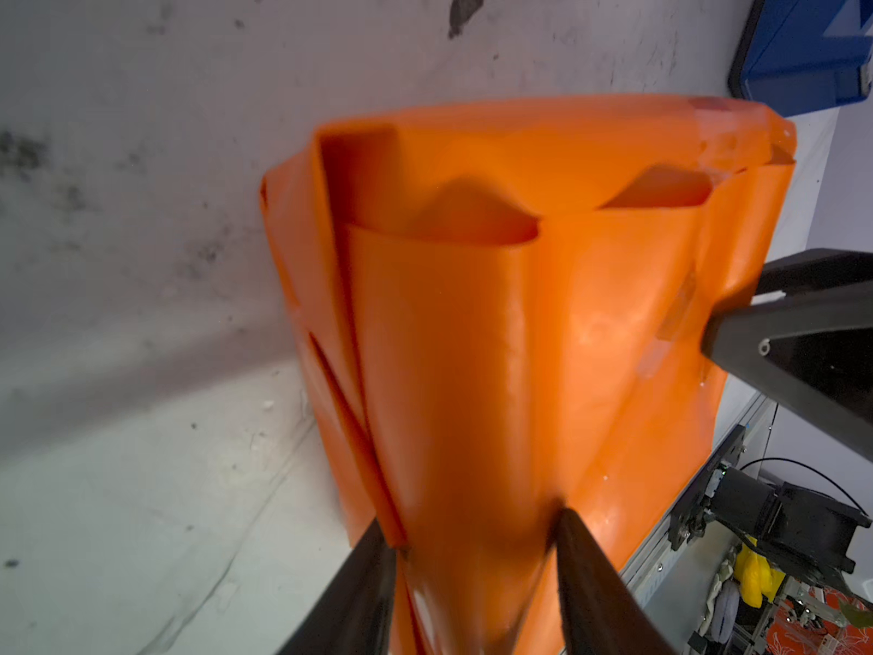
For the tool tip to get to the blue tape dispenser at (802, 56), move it 0.20 m right, 0.12 m up and 0.20 m forward.
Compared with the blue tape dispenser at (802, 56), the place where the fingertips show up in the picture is lower.
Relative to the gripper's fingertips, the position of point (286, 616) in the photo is lower.
